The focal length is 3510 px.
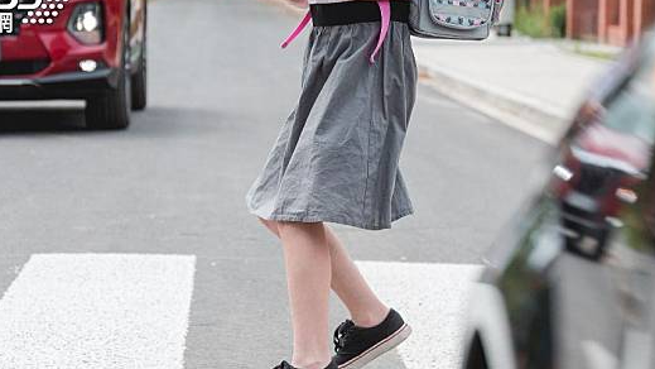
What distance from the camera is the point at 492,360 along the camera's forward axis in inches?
201

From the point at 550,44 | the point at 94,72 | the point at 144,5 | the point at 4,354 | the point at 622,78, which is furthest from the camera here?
the point at 550,44

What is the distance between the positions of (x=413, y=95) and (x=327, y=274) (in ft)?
1.71

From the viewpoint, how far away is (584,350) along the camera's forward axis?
4.29 metres

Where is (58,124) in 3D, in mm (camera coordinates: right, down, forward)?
(-1926, -430, 25183)

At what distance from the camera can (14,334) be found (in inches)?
458

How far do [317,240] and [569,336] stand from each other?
15.2 feet

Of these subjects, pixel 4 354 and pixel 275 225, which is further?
pixel 4 354

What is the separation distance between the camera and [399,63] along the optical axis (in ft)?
29.5

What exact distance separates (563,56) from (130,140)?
22175 millimetres

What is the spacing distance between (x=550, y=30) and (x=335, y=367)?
161 ft

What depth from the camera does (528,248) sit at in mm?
4962

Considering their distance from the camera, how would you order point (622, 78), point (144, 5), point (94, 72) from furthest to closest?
point (144, 5), point (94, 72), point (622, 78)

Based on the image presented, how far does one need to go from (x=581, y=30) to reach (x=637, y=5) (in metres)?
6.20

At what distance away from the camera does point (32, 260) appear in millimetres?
14342

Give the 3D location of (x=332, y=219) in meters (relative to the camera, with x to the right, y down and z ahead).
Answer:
(0.01, 0.09, 8.74)

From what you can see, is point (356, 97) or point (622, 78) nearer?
point (622, 78)

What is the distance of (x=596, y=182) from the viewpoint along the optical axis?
4509mm

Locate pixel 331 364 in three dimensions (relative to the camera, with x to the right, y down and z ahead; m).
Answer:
(0.01, 0.47, 9.20)

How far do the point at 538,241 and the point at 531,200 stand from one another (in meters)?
0.27

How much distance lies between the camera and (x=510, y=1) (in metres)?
54.2

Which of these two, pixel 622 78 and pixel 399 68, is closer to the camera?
pixel 622 78

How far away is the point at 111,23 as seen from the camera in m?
23.5
